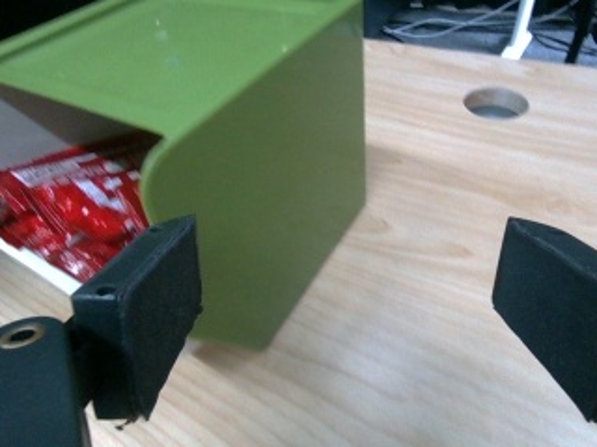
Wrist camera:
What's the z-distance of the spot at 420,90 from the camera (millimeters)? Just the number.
358

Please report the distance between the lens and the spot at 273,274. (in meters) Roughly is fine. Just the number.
0.19

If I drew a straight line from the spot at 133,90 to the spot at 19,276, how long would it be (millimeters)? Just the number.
189

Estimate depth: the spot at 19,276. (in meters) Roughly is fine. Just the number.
0.26

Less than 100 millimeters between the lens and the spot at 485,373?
No

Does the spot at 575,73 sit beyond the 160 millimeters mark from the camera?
Yes

